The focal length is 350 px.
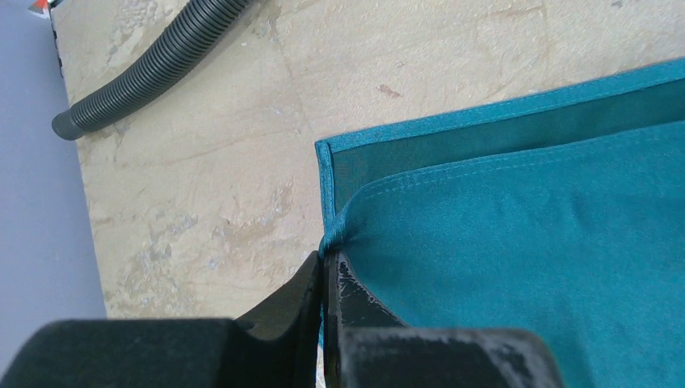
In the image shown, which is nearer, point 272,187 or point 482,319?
point 482,319

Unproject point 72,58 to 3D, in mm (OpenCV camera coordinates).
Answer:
(-244, -123, 304)

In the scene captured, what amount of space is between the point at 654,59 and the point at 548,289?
110mm

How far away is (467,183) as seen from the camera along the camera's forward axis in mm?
180

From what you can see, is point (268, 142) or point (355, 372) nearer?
point (355, 372)

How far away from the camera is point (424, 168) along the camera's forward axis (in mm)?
187

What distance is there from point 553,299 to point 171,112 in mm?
272

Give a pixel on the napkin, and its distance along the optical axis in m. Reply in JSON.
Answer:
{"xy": [525, 226], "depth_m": 0.172}

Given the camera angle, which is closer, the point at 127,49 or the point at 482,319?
the point at 482,319

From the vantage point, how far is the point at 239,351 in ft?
0.128

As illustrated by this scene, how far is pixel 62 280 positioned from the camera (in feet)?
1.004

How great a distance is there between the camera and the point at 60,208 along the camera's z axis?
1.044ft

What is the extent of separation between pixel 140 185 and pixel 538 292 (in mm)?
282

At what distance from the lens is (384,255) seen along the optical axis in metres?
0.195

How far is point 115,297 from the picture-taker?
286 millimetres

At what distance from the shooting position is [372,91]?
0.192 m

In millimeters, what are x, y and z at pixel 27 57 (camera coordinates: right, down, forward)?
(-309, -135, 332)

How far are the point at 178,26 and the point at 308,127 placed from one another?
0.347 ft
